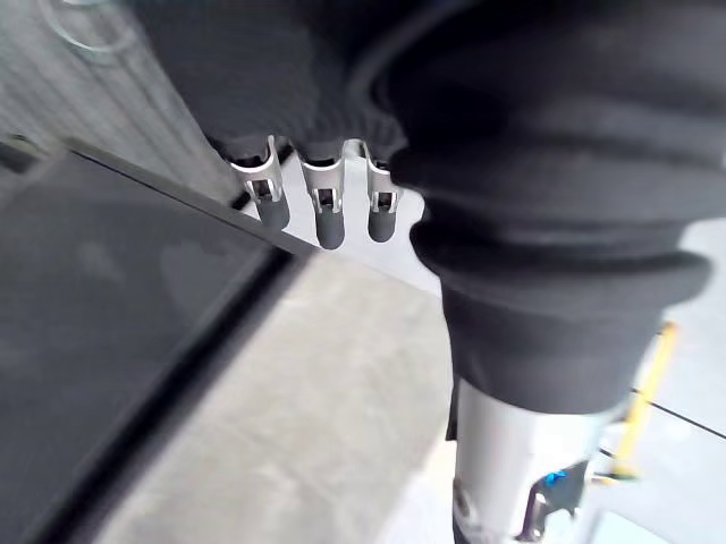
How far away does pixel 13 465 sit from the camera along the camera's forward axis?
0.188 m

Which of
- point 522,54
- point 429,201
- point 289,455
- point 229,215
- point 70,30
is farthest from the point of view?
point 70,30

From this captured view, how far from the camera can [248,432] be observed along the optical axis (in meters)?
0.188

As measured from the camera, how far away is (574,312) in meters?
0.048

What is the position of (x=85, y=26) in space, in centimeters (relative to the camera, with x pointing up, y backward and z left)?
(47.4, -61.8, 52.6)

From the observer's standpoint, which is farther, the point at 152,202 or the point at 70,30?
the point at 70,30

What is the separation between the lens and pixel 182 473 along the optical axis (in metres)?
0.182

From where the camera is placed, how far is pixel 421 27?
0.145 ft

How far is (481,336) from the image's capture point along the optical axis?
0.193 feet

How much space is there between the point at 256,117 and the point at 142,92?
89.7 cm

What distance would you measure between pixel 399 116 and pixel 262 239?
0.631ft

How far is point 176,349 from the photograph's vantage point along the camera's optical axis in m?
0.208

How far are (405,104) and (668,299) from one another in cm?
4.9

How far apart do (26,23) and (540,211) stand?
0.890m

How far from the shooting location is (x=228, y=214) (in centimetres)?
24.4

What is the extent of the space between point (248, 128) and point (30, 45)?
0.839 meters

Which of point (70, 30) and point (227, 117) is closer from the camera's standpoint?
point (227, 117)

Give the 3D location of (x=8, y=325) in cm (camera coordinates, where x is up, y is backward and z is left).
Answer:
(-2.7, -22.0, 23.6)

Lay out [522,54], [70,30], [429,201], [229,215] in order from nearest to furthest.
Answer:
[522,54], [429,201], [229,215], [70,30]

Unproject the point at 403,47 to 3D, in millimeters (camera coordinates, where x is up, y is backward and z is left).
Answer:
(32, -47, -4)

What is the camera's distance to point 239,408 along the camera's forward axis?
0.632 feet

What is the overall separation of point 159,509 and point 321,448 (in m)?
0.087
